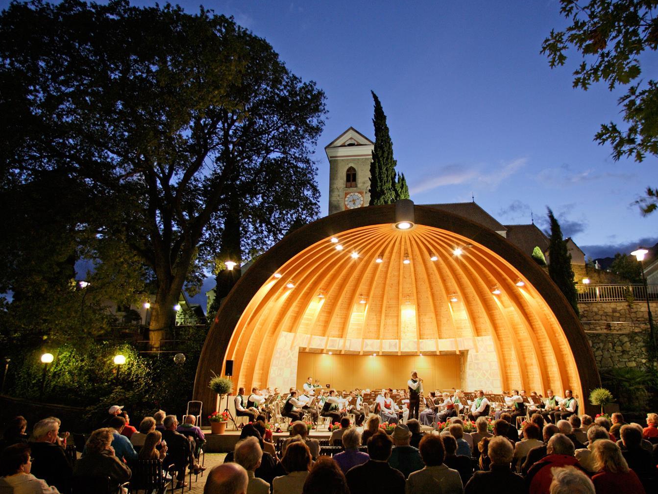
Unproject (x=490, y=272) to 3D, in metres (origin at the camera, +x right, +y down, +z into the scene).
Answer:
(5.35, 0.86, 13.52)

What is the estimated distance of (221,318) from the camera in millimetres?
11935

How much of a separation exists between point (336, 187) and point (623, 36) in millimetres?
24796

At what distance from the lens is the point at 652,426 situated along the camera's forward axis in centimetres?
567

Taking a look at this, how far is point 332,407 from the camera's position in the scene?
1207 centimetres

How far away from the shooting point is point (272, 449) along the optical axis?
20.0 feet

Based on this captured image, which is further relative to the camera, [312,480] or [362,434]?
[362,434]

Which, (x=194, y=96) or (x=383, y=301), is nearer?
(x=194, y=96)

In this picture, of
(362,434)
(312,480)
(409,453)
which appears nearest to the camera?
(312,480)

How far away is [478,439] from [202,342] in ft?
36.1

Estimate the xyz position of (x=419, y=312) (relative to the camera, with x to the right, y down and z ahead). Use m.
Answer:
(3.64, 2.64, 16.50)

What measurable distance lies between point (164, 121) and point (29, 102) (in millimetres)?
3346

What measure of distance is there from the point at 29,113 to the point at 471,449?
45.8ft

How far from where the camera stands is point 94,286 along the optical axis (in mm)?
12905

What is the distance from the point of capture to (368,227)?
1268cm

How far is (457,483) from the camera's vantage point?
3288 mm

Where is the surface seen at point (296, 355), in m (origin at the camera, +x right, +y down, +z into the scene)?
(-1.17, 4.15, 16.15)

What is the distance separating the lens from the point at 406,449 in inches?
163

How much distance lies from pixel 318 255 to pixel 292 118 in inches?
230

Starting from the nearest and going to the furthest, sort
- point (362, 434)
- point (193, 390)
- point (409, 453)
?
point (409, 453)
point (362, 434)
point (193, 390)

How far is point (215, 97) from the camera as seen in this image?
13.4 metres

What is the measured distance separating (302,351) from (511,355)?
7822mm

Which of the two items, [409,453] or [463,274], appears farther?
[463,274]
